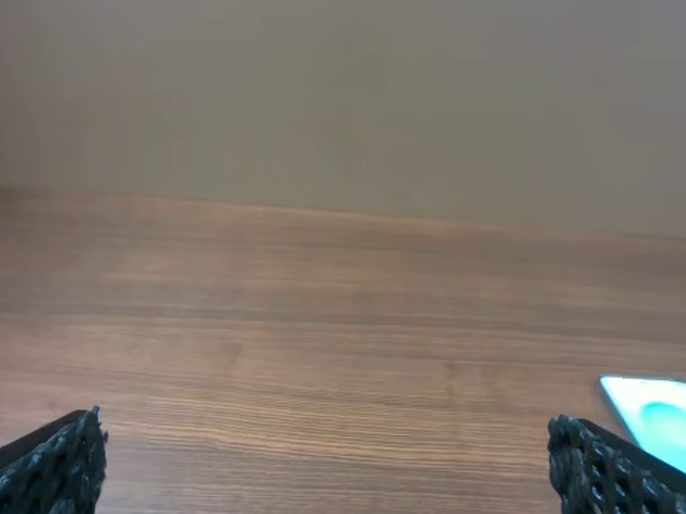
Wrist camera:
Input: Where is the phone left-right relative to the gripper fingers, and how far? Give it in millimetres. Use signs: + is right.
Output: 235
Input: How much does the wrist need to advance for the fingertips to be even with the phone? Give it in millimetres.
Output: 178
